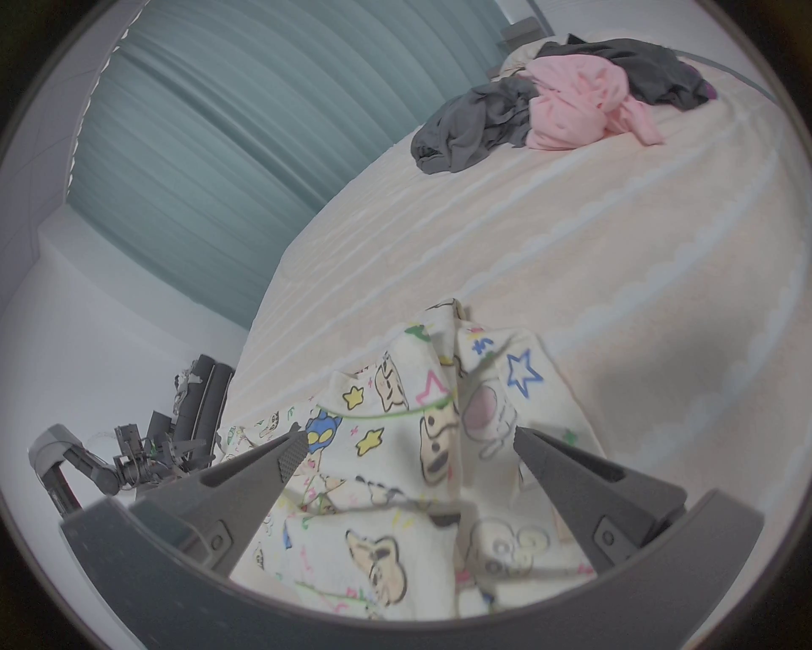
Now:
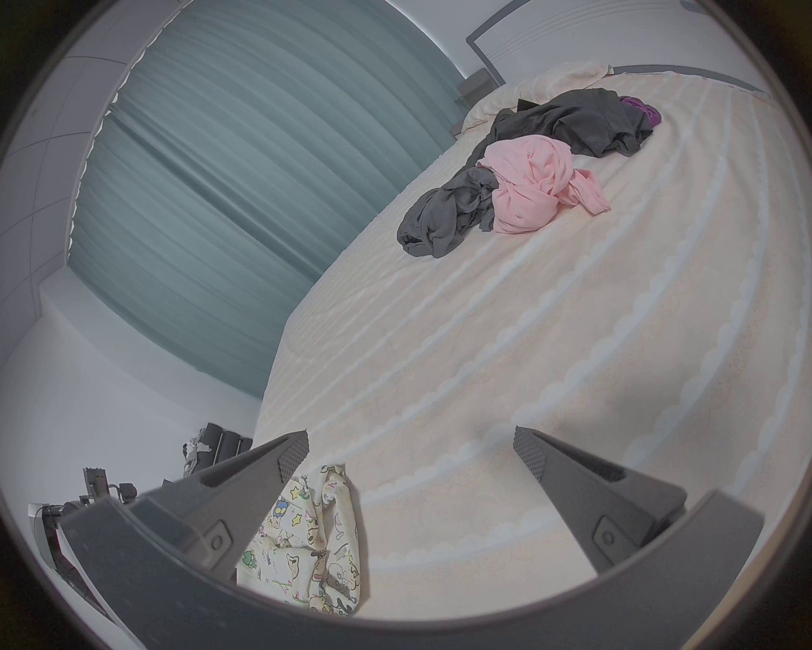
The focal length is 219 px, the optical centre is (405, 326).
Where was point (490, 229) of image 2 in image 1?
[522, 144]
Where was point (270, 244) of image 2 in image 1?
[276, 170]
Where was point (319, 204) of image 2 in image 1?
[332, 130]
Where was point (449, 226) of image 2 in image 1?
[474, 134]
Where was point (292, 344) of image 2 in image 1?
[286, 271]
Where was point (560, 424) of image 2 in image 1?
[603, 360]
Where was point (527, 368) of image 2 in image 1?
[561, 283]
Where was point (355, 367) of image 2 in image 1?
[342, 284]
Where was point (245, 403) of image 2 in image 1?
[238, 335]
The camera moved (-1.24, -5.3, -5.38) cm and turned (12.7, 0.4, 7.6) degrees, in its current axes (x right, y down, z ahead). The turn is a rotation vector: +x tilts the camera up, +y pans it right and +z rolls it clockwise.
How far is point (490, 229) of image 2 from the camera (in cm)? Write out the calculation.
In image 1: (522, 144)
Lens distortion: too large to triangulate
Depth by eye ≈ 33.3 cm
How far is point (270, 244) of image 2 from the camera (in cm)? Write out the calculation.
In image 1: (276, 170)
Lens distortion: too large to triangulate
Depth by eye ≈ 133.2 cm
